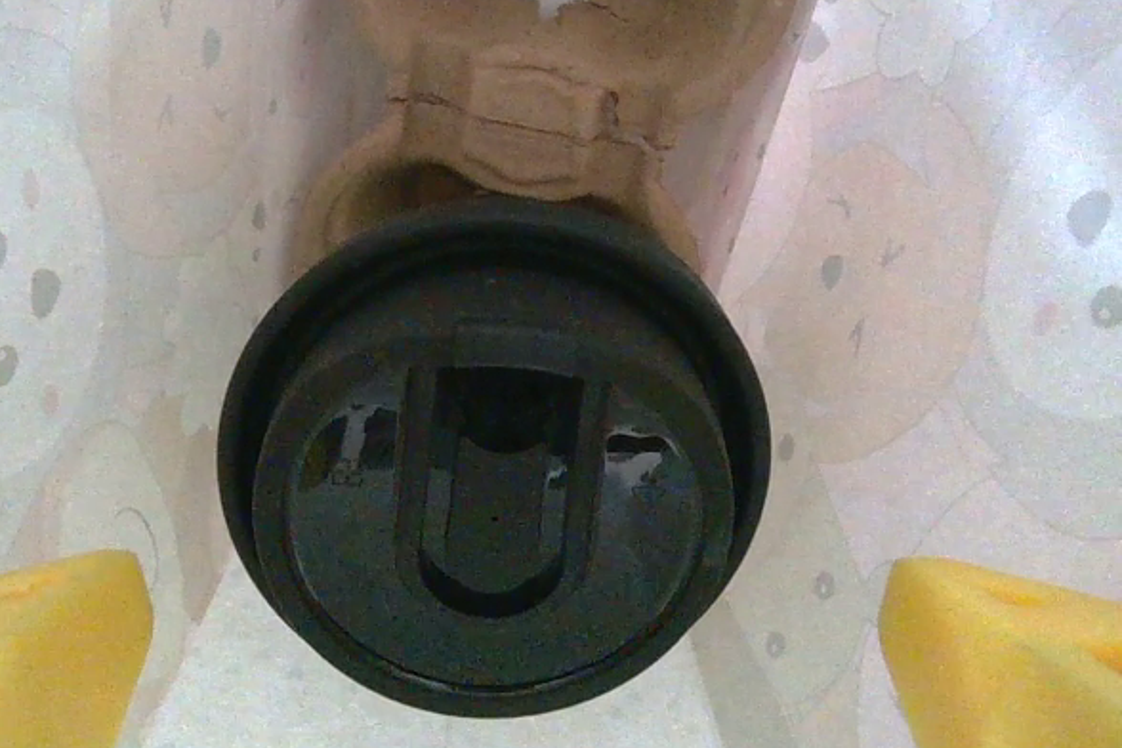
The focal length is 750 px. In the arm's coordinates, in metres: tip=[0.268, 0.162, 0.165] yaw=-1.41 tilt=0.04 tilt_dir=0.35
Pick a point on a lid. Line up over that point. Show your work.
Lid: at (497, 439)
Going straight down, the gripper lands at: (517, 513)
Error right in the picture: about -0.003 m
Error up in the picture: about 0.012 m
Picture right, in the arm's axes = (cos(yaw), sin(yaw)) = (cos(-1.41), sin(-1.41)) = (0.160, -0.987)
Picture up, in the arm's axes = (-sin(yaw), cos(yaw)) = (0.987, 0.160)
Move = error right * picture right + error up * picture up = -0.003 * (0.160, -0.987) + 0.012 * (0.987, 0.160) = (0.011, 0.005) m
Goal = tip + move = (0.268, 0.162) + (0.011, 0.005) = (0.279, 0.167) m
Distance to move = sqrt(0.011^2 + 0.005^2) = 0.012 m
Lined up already (within 0.02 m)? 0.012 < 0.02, so yes
